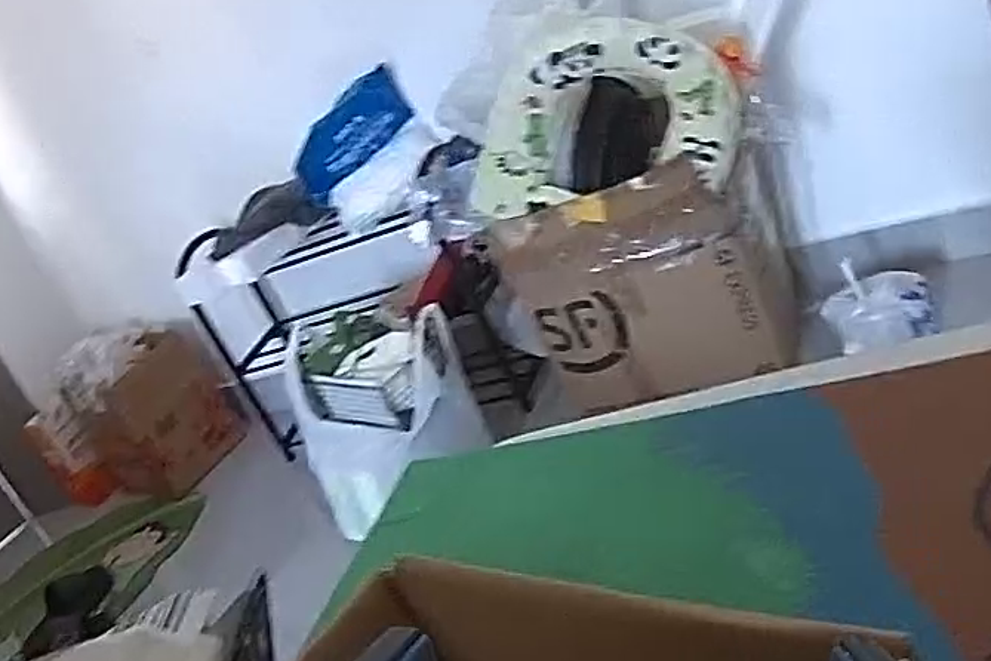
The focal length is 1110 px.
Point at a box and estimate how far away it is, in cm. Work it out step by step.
Location: (654, 286)
Endpoints: (537, 329), (780, 246)
Apparent size = √((780 − 537)² + (329 − 246)²) = 257 px
Real size ≈ 42.5 cm
Depth = focal length × real size ÷ apparent size = 1110 × 42.5 ÷ 257 = 183.6 cm
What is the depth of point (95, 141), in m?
2.232
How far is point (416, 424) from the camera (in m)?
1.811
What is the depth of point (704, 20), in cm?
168.2
